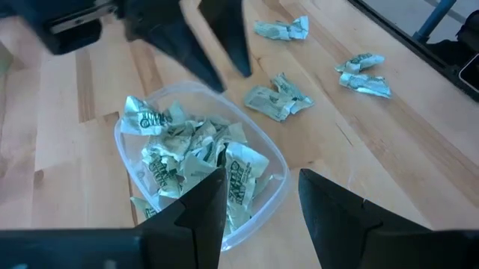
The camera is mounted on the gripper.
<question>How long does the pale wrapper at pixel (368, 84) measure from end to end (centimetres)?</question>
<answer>5.1</answer>
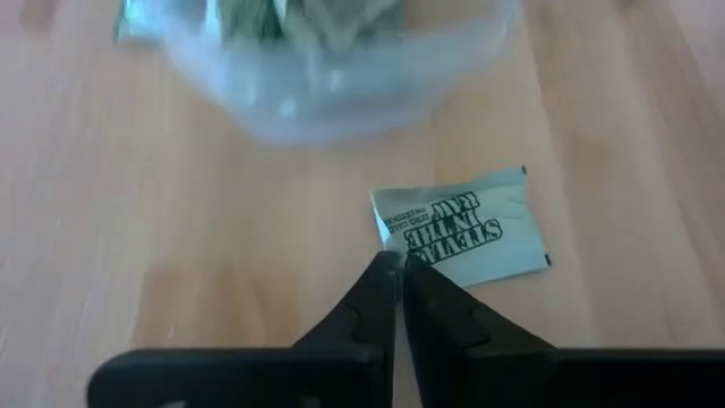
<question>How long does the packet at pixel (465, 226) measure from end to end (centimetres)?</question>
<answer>4.6</answer>
